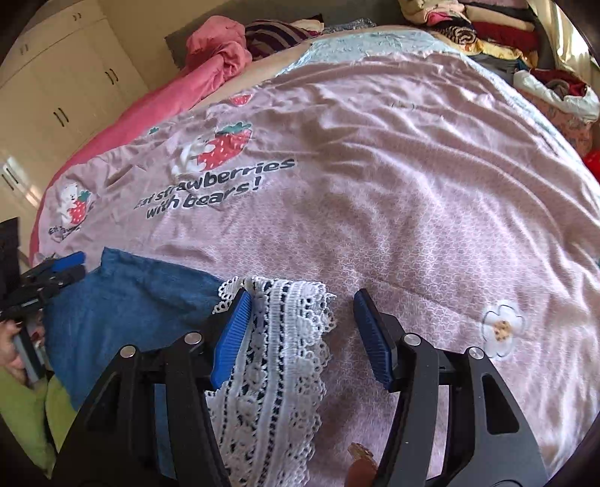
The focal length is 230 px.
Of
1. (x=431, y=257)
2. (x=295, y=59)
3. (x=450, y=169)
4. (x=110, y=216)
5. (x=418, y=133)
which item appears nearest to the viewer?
(x=431, y=257)

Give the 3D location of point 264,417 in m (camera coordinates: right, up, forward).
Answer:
(-0.017, -0.086, 0.086)

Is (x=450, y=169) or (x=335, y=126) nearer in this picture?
(x=450, y=169)

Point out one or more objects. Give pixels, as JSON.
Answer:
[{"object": "wardrobe", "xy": [56, 93]}, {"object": "white lace hem", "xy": [277, 355]}, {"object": "green sleeve", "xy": [29, 412]}]

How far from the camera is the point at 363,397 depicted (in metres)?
0.090

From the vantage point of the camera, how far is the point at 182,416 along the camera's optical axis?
0.041m

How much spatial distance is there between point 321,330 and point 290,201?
0.122 m

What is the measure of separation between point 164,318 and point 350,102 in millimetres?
316

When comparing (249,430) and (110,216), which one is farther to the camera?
(110,216)

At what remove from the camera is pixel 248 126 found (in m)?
0.317

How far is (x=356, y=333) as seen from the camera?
110mm

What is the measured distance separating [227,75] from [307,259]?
1.000 metres

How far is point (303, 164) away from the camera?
224 millimetres

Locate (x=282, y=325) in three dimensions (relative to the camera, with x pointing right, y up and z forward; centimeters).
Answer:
(-0.8, -4.0, 10.1)

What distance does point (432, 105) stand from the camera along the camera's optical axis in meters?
0.217

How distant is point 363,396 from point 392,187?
135mm

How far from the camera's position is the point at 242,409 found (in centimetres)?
9.1

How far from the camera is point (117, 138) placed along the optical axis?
552mm
